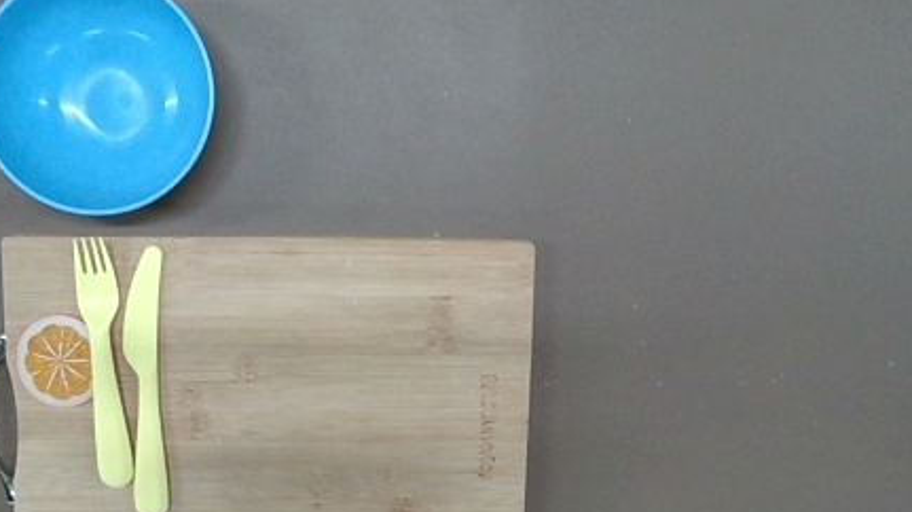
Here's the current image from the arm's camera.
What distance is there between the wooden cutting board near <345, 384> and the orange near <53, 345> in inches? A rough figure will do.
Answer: approximately 7 in
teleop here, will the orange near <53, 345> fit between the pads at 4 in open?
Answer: yes
